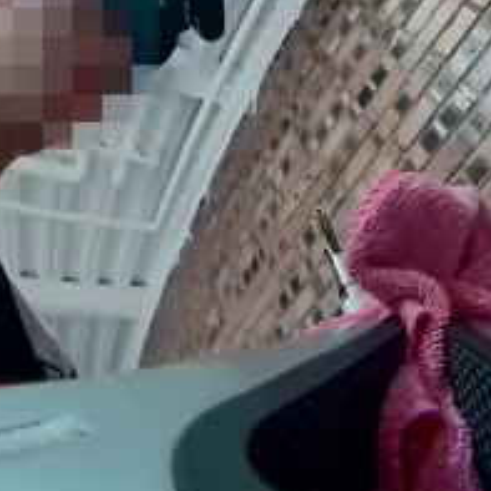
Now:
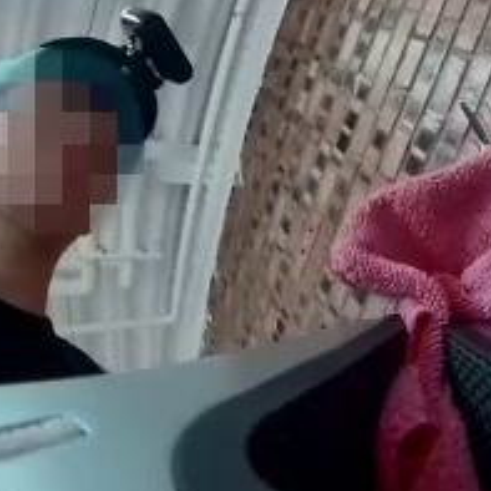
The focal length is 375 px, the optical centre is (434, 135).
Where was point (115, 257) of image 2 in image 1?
[113, 154]
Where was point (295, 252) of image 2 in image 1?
[287, 196]
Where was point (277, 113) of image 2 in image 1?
[306, 50]
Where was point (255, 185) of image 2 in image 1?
[266, 117]
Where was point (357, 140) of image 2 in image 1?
[380, 98]
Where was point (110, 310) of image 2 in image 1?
[97, 203]
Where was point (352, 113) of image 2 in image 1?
[382, 69]
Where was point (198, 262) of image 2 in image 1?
[192, 180]
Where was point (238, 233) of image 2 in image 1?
[237, 160]
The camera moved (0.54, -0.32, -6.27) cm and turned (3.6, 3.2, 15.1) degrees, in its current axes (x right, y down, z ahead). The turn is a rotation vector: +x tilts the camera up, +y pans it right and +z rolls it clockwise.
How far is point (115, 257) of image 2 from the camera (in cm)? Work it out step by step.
Match in image 1: (113, 154)
Lens distortion: too large to triangulate
Estimated depth ≈ 122.0 cm
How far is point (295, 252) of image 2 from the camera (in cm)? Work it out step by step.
Match in image 1: (287, 196)
Lens distortion: too large to triangulate
Estimated depth ≈ 103.2 cm
